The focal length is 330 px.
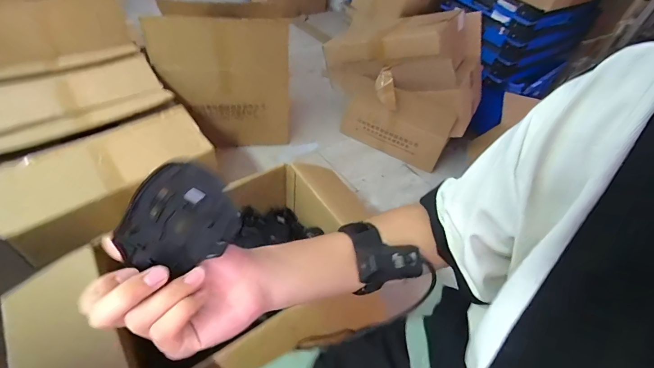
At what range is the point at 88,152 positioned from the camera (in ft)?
2.754

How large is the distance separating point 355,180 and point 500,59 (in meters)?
0.867

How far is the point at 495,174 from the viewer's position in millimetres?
298

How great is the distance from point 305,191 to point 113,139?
528 mm

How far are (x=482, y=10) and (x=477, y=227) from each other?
1521 millimetres

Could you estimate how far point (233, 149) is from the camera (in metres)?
1.490

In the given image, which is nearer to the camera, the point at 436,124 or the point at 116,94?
the point at 116,94

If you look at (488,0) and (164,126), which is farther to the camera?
(488,0)

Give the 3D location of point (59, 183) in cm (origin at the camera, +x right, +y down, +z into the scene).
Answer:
(-63.4, -0.1, 78.2)

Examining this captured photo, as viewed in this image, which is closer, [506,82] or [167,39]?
[167,39]

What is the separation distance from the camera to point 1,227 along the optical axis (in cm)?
70.0

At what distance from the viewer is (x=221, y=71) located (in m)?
1.243

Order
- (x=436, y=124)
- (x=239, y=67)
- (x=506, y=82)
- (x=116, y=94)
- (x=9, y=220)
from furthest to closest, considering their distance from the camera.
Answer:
(x=506, y=82), (x=436, y=124), (x=239, y=67), (x=116, y=94), (x=9, y=220)

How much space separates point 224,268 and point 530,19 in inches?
65.53

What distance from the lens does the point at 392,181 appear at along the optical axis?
1.521 m

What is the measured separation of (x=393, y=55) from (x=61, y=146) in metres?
1.149

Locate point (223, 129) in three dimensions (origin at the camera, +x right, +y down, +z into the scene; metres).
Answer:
(-0.449, -0.235, 1.425)

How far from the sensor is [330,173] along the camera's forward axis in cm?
103.6

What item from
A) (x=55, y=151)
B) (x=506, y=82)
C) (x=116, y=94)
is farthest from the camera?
(x=506, y=82)

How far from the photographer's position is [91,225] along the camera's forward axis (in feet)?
2.636

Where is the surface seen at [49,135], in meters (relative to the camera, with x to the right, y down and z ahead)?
(-0.754, -0.133, 0.896)

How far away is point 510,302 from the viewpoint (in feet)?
0.912

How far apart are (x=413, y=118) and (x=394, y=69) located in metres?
0.213
